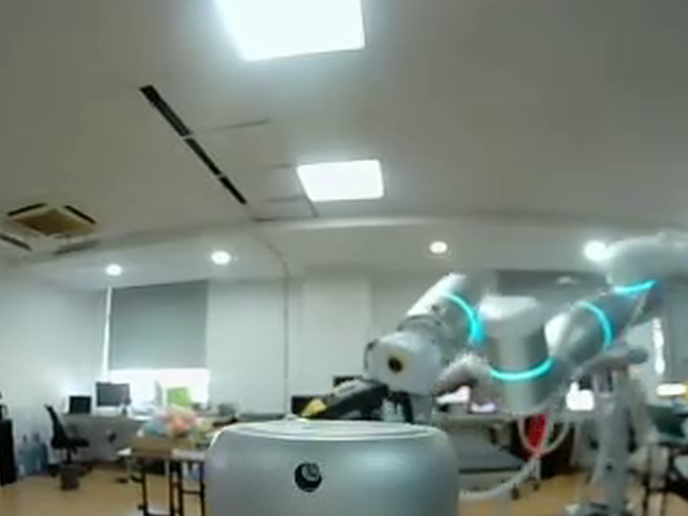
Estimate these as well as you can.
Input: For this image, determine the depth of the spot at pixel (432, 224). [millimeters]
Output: The camera is separated from the spot at pixel (432, 224) by 4248 mm.
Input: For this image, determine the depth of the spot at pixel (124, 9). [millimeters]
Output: The camera is separated from the spot at pixel (124, 9) by 1689 mm.
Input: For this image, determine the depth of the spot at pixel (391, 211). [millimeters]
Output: The camera is separated from the spot at pixel (391, 211) by 4131 mm.
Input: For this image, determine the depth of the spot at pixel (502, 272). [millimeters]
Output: The camera is separated from the spot at pixel (502, 272) by 5001 mm.
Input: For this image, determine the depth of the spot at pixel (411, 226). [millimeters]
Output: The camera is separated from the spot at pixel (411, 226) by 4307 mm.
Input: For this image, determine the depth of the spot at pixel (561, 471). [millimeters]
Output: The camera is separated from the spot at pixel (561, 471) by 4204 mm.
